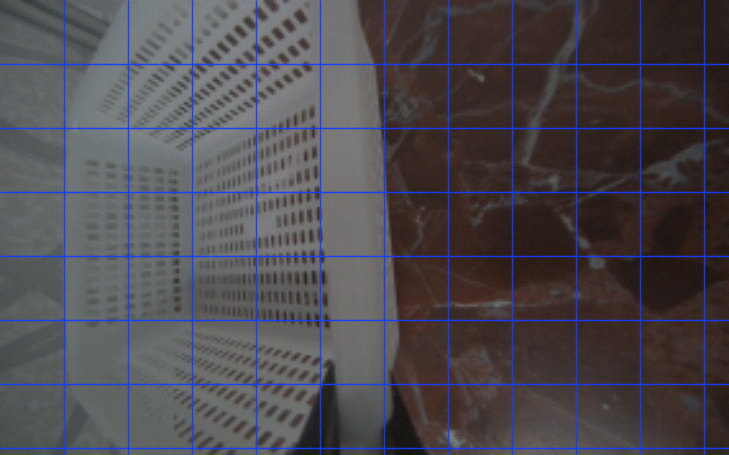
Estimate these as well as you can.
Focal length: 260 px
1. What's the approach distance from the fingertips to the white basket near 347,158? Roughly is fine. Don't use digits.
One centimetre.
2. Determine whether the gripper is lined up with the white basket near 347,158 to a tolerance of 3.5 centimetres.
No.
